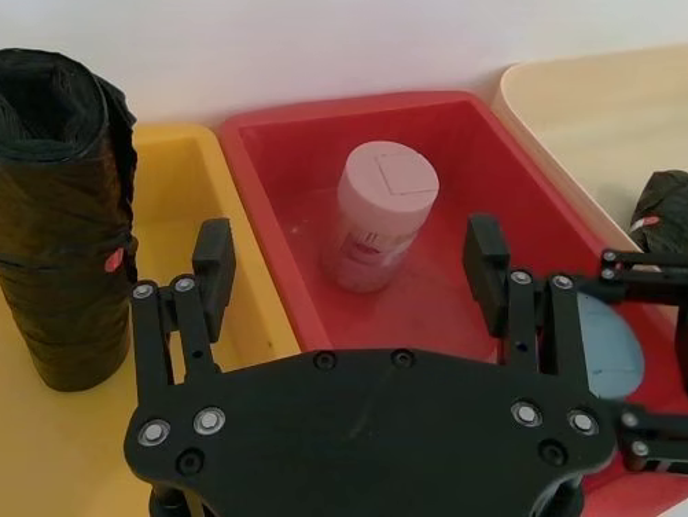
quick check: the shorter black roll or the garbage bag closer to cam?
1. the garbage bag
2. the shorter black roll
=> 1
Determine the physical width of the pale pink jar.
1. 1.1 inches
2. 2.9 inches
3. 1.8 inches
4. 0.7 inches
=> 3
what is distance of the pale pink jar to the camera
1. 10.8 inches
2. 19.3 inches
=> 1
